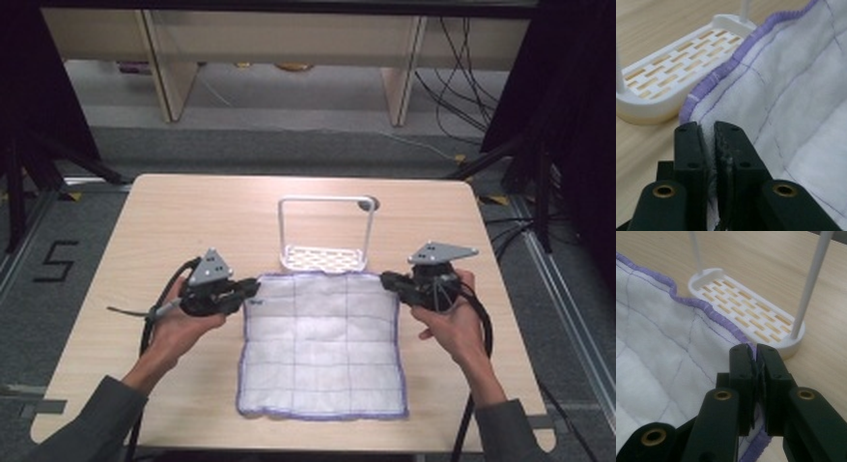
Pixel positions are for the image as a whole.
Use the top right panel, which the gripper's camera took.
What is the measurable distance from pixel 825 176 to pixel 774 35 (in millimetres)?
101

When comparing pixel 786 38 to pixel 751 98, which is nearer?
pixel 751 98

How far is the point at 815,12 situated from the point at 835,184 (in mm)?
114

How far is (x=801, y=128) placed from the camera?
21.0 centimetres

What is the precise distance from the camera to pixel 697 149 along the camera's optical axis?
3.33 inches

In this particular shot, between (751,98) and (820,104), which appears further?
(820,104)

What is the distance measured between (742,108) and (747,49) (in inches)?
1.47

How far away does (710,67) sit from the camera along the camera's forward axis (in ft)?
0.817

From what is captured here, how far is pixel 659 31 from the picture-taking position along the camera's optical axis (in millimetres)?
322

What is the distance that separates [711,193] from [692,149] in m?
0.016

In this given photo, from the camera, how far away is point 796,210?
64 millimetres

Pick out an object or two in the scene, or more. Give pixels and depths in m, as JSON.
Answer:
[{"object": "cloth", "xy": [838, 99], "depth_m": 0.235}]

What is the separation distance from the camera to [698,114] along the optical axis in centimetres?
11.2

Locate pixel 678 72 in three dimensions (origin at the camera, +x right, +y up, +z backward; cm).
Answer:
(-4.9, 3.9, -25.5)

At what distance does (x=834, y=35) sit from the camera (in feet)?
0.702

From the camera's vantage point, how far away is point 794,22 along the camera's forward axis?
185 millimetres

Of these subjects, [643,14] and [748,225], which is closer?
[748,225]

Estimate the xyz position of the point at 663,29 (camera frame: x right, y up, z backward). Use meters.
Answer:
(-0.080, 0.101, -0.325)
